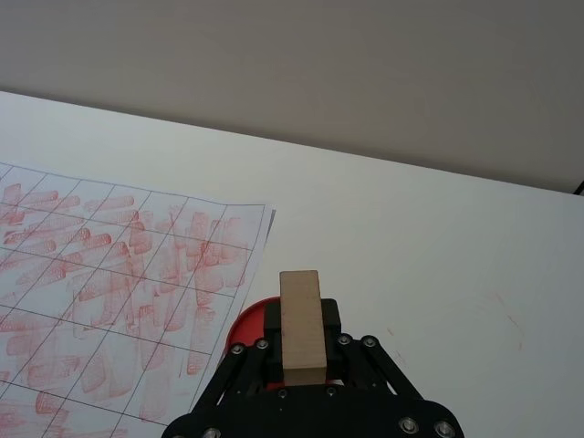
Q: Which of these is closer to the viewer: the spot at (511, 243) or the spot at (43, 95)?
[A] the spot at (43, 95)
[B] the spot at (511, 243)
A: [B] the spot at (511, 243)
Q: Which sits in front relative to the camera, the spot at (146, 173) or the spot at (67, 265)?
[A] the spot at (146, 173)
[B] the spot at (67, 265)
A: [B] the spot at (67, 265)
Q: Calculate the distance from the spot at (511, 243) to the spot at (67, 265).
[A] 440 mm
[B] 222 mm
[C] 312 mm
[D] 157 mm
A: [C] 312 mm
